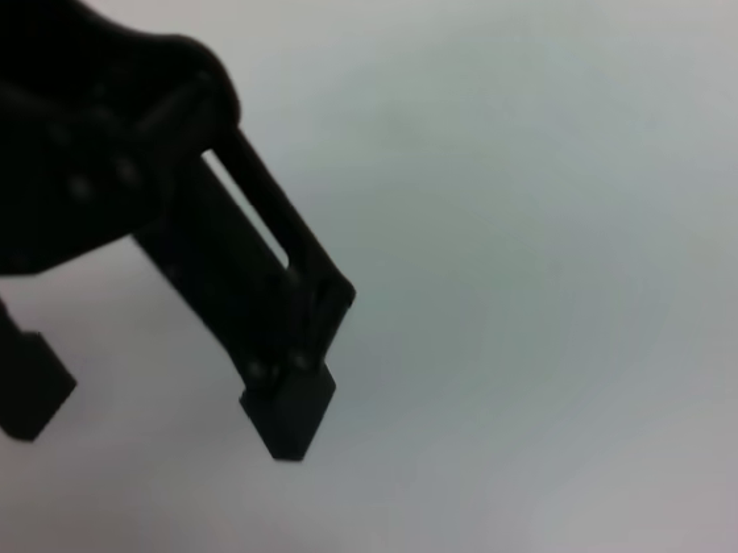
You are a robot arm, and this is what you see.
Distance of pixel [27, 325] from the lens? I need it in metres. Digits only.
0.252

In this picture, how far from the camera is pixel [572, 267]? I need it in metres. Digits only.
0.242

How far into the scene is pixel [382, 46], counting from the camera? I need it in metres. Digits only.
0.267

Which of pixel [141, 545] and pixel [287, 37] is the camera farther from?
pixel [287, 37]

Report the depth value at pixel [593, 274]. I need it in metres. Digits only.
0.241

Depth reading at pixel [647, 195]? I need it in metres. Digits only.
0.245

I'd like to know the distance between pixel [572, 267] and pixel [287, 37]. I need it in metres. Digits only.
0.121

